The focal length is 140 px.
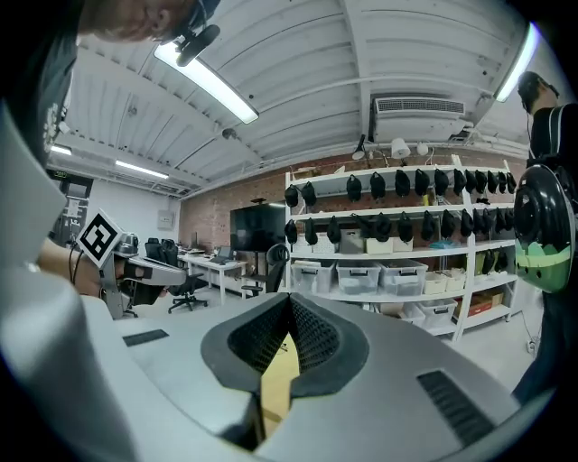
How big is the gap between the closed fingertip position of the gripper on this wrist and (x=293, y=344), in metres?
0.58

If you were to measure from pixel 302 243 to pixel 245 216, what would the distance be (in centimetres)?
115.2

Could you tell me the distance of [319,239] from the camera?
55.16 inches

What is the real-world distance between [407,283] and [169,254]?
2.94 m

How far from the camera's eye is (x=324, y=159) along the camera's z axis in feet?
7.01

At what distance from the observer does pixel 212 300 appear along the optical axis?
2.30 meters

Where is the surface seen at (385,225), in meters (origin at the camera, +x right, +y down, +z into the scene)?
(0.837, -0.010, 1.054)

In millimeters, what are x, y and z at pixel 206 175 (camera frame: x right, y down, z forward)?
(-2346, -1440, 3406)

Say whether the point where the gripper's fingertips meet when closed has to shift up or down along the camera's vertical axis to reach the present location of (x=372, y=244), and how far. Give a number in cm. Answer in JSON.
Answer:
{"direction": "down", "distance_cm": 11.1}

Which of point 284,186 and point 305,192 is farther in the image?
point 284,186

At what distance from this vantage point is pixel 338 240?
126.8cm

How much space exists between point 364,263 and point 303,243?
28.59 inches

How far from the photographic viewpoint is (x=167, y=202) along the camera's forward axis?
4.09 metres

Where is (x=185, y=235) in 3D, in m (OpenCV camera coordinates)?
(-3.525, 0.332, 4.007)

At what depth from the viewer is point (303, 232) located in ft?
6.67

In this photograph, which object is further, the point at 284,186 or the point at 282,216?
the point at 284,186

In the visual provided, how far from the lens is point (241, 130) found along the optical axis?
1907 millimetres

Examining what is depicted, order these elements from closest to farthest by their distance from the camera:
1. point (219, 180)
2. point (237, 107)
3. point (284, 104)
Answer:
1. point (237, 107)
2. point (284, 104)
3. point (219, 180)

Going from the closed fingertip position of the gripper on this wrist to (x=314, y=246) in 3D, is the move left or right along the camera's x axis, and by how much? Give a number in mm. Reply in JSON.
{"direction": "right", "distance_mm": 277}

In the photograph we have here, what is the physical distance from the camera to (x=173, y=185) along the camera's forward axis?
3476 mm

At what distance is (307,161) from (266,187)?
35.71 inches

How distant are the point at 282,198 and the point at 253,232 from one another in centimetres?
80.0

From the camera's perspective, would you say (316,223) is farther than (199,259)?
No

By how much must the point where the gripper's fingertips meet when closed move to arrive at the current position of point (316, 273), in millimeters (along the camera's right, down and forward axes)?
(278, 422, 1200)

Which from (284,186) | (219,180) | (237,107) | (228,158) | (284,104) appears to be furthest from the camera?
(219,180)

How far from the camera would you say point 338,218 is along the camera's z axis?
140.4cm

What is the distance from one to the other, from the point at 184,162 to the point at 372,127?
12.695ft
